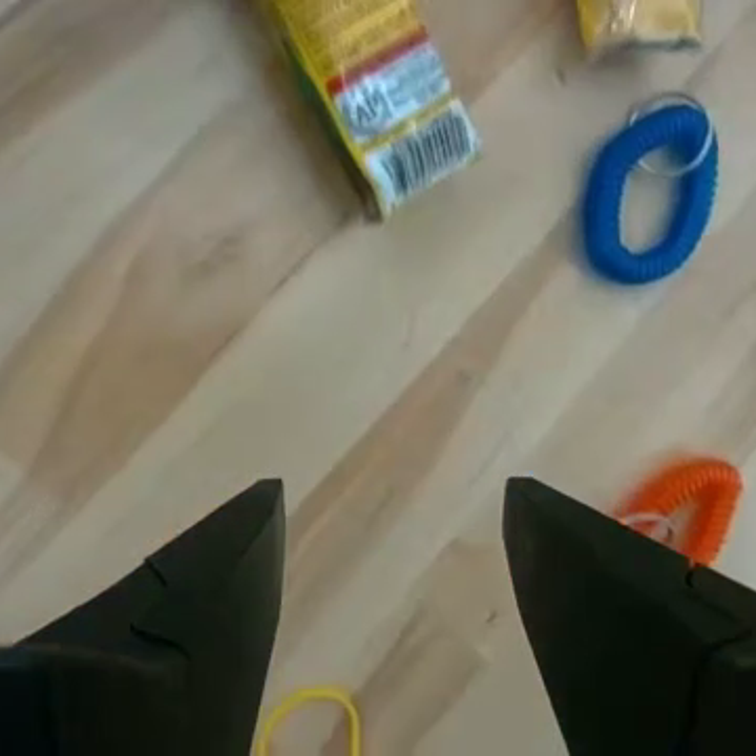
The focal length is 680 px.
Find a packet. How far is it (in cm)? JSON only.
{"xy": [362, 51], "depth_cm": 15.1}
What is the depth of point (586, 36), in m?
0.182
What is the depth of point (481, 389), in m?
0.203
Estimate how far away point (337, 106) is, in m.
0.154
